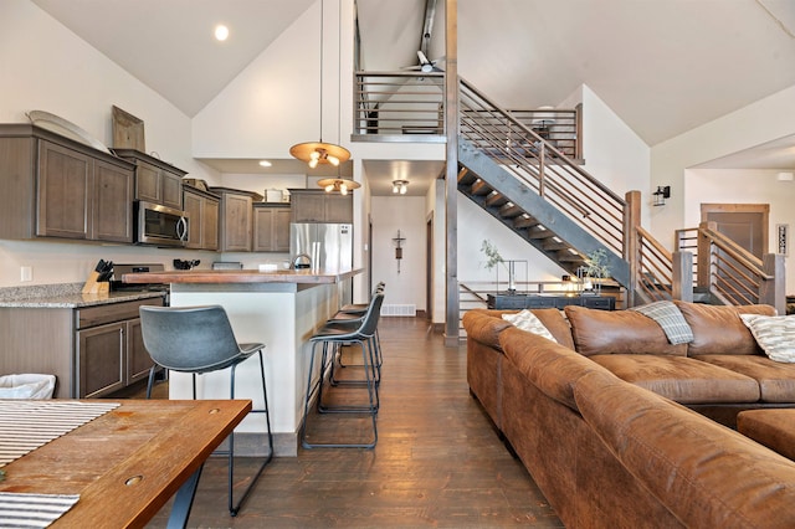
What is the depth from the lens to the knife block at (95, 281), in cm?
307.8
